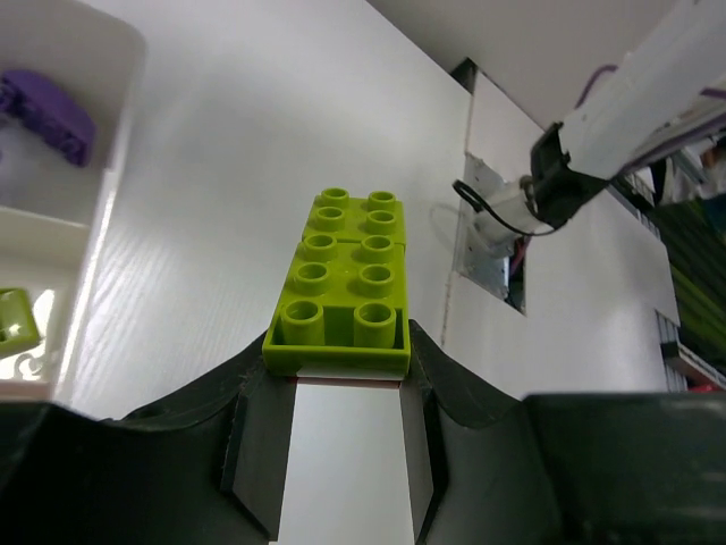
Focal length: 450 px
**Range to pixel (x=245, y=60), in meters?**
~0.449 m

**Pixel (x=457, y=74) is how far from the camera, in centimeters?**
~73.9 cm

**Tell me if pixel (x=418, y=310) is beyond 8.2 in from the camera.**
yes

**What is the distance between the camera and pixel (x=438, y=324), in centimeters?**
~48.3 cm

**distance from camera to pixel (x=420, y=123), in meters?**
~0.595 m

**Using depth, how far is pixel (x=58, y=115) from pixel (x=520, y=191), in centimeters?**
~44.5 cm

